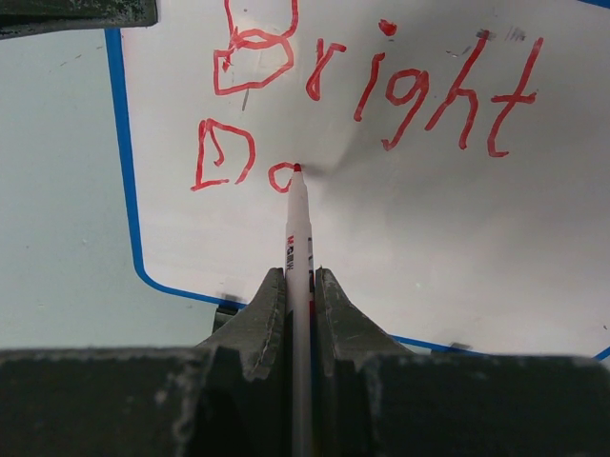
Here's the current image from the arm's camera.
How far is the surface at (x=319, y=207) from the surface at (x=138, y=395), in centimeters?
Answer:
Somewhere around 16.5 cm.
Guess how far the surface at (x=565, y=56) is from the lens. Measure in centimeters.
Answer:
13.6 cm.
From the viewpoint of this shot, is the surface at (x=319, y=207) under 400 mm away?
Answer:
yep
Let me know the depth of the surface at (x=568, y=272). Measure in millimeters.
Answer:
206 mm from the camera.
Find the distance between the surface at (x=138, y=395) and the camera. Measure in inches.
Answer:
That's 1.3 in.
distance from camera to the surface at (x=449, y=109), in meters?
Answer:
Roughly 0.153 m from the viewpoint.
